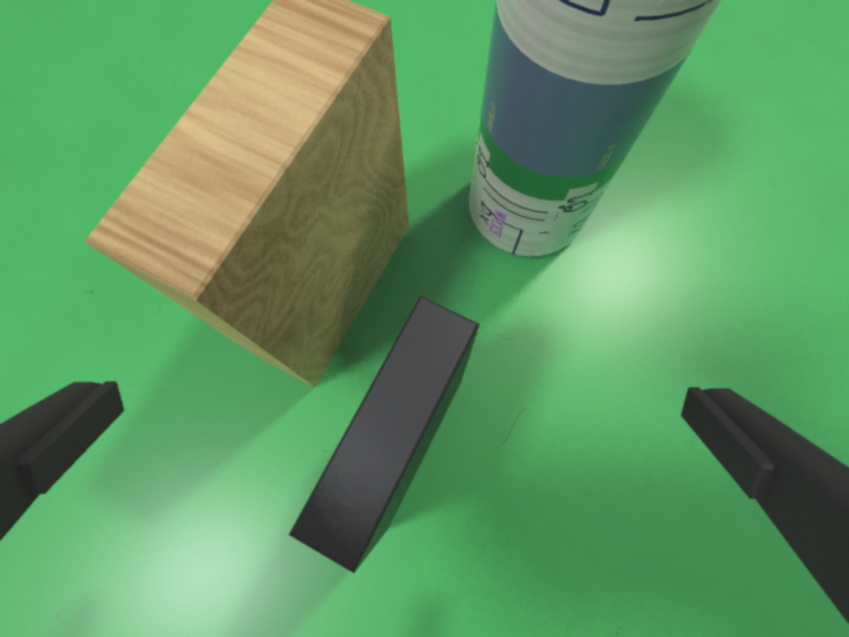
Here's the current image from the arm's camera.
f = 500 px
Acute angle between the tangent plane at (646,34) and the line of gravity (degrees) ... 0
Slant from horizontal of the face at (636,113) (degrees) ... 90
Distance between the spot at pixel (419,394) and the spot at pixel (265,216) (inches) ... 2.1
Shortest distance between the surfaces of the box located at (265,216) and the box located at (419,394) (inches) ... 1.4
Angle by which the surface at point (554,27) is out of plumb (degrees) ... 0
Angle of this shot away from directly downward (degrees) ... 17
